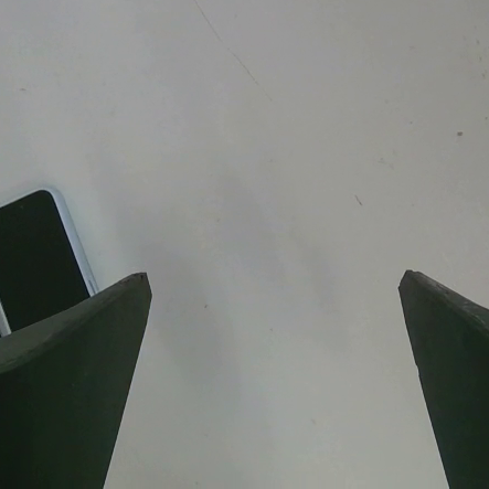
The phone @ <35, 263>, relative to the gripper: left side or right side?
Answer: left
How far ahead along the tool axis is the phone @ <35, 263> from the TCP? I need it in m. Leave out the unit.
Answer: 0.120
